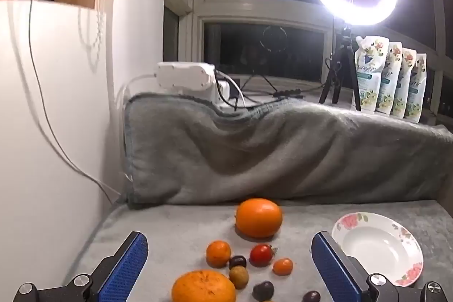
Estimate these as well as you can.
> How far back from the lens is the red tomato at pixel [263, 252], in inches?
11.9 inches from the camera.
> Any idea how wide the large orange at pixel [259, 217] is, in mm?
74 millimeters
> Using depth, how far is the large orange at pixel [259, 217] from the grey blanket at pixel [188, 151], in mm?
Roughly 180 millimeters in a straight line.
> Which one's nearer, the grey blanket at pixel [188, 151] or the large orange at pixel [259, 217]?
It's the large orange.
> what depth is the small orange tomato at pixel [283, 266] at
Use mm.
Around 286 millimeters.
